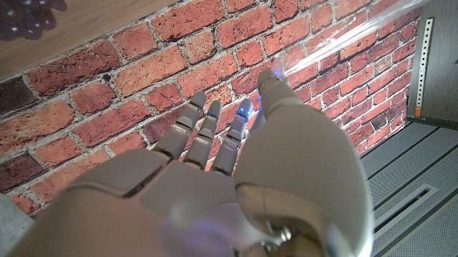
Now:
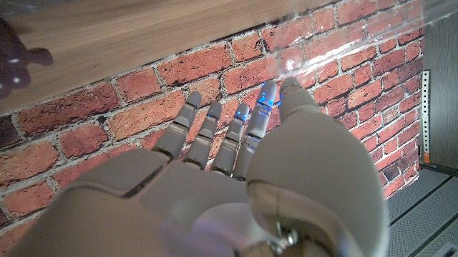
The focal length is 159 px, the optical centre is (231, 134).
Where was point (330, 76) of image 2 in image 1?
[324, 26]
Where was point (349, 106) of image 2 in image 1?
[341, 57]
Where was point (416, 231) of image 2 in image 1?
[397, 177]
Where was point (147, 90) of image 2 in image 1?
[145, 46]
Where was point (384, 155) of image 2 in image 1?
[373, 106]
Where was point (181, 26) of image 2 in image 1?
out of view
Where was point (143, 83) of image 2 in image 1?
[140, 40]
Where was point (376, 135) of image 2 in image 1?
[366, 86]
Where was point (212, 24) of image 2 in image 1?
out of view
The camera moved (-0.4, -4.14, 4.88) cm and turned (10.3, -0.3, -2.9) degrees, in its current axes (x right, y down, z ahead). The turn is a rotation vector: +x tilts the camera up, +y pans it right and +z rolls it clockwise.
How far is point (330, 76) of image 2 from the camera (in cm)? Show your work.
In image 1: (324, 26)
Lens distortion: small, but non-square pixels can throw off triangulation
Estimated depth ≈ 55.0 cm
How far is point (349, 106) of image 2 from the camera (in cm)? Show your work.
In image 1: (341, 57)
Lens distortion: small, but non-square pixels can throw off triangulation
Estimated depth ≈ 59.7 cm
